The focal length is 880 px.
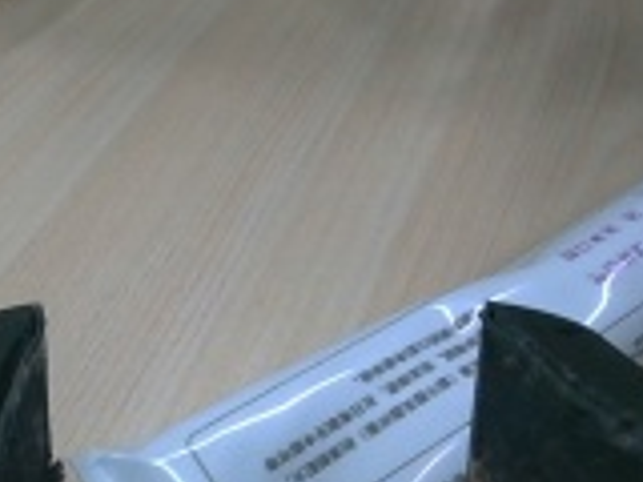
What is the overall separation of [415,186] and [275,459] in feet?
0.314

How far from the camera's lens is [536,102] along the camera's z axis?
248 mm

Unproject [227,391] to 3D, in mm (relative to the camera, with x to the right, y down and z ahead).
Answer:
(-19, 30, 173)

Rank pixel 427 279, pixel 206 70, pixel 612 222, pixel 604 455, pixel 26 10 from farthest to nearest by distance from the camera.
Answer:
pixel 26 10 → pixel 206 70 → pixel 427 279 → pixel 612 222 → pixel 604 455

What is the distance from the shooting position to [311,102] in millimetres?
246

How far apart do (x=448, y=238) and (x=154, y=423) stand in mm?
82

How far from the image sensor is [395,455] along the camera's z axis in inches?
5.79

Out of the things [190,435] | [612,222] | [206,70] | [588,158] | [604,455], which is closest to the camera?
[604,455]

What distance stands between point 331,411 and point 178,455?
27 millimetres

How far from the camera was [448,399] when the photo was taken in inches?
6.02

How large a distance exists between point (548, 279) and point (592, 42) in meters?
0.127

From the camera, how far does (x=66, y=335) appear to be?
181 mm

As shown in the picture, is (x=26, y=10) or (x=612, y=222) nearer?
(x=612, y=222)

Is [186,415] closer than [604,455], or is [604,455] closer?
[604,455]

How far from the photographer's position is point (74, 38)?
26.7cm

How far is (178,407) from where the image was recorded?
16.9 cm

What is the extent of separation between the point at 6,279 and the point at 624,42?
188mm

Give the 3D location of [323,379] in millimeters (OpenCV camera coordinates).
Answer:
(0, 25, 156)

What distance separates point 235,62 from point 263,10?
30 millimetres

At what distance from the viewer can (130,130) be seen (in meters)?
0.234

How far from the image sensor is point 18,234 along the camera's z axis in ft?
0.665

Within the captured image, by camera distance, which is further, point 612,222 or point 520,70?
point 520,70

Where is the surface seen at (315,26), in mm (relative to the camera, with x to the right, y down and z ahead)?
(-3, -65, 275)
